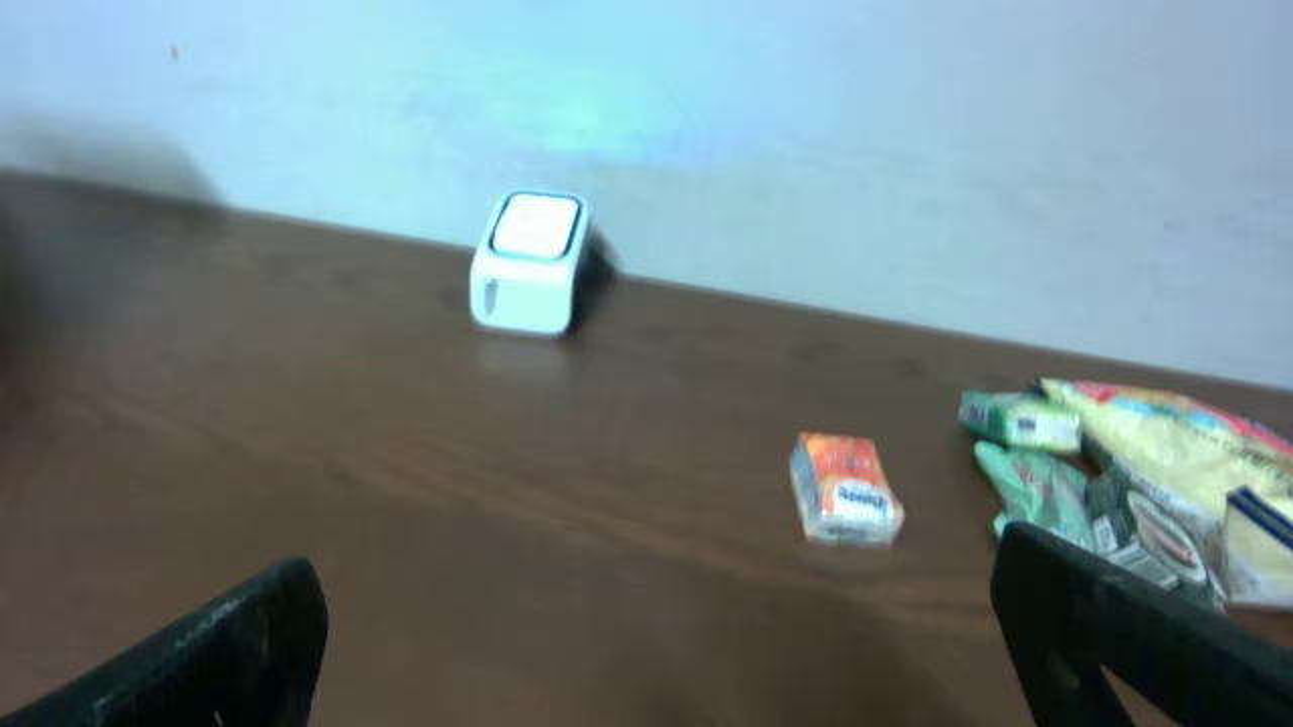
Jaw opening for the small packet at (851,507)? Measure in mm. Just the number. 57
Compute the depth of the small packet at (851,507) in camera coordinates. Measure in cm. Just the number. 38.9
